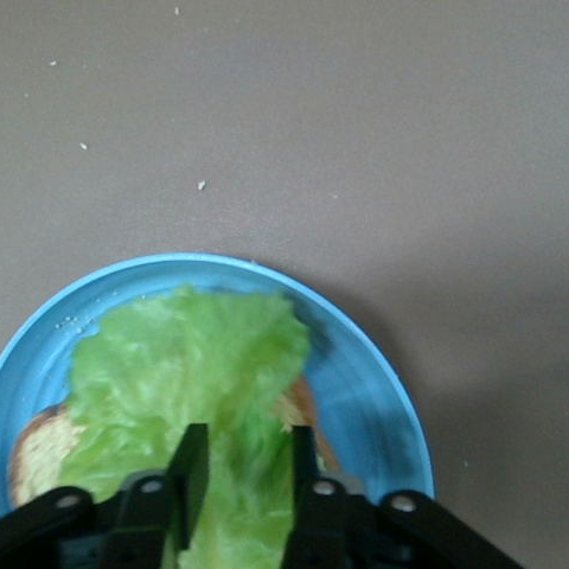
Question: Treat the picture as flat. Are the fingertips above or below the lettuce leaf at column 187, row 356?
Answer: below

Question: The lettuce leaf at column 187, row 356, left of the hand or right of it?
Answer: left

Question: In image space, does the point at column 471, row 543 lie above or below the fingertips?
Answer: below

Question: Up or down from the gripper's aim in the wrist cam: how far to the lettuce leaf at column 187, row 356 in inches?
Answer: up: 1.4

